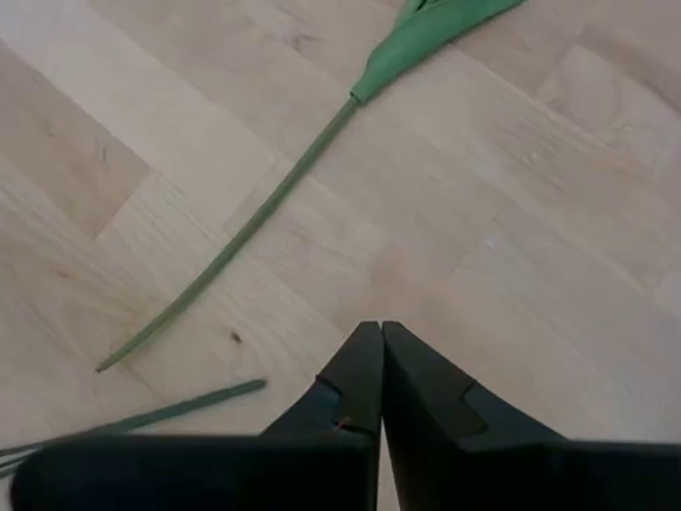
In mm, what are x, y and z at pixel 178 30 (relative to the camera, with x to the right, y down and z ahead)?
(-88, -122, 247)

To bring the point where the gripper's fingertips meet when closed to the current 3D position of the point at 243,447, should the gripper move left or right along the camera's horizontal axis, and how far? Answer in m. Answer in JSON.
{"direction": "left", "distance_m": 0.017}

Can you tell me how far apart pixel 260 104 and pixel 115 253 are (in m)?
0.10

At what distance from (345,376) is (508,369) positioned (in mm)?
144

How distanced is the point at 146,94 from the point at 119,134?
2.6 centimetres

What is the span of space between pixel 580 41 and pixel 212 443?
0.25m

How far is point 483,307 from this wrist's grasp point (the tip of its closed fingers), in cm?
10.6

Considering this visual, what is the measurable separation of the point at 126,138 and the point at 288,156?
0.09 m

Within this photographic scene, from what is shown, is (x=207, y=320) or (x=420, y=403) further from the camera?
(x=207, y=320)

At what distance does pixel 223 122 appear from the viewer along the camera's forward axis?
23.4 centimetres

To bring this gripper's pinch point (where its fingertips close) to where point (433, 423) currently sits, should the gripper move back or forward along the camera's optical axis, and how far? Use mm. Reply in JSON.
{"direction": "back", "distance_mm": 44}

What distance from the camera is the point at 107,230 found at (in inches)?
9.16

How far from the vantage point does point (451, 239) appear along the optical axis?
208 millimetres

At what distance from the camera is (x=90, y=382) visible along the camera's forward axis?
0.22 m

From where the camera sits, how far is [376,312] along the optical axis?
0.679ft

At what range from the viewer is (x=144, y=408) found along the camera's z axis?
0.21 meters

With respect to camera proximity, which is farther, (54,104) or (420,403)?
(54,104)

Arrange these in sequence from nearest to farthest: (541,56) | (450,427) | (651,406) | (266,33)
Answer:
1. (450,427)
2. (651,406)
3. (541,56)
4. (266,33)

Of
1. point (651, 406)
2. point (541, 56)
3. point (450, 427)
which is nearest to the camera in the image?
point (450, 427)

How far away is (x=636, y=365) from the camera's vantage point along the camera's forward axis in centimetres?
18.9

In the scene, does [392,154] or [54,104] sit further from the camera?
[54,104]

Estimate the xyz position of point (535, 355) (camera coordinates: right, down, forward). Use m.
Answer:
(0.083, 0.043, 0.195)

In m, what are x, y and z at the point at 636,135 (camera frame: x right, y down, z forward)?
(0.133, -0.054, 0.205)

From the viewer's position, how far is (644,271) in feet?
0.64

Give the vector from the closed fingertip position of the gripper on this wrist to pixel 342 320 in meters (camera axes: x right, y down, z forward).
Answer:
(-0.009, 0.010, 0.100)

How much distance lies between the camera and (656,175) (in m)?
0.20

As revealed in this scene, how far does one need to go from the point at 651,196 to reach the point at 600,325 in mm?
62
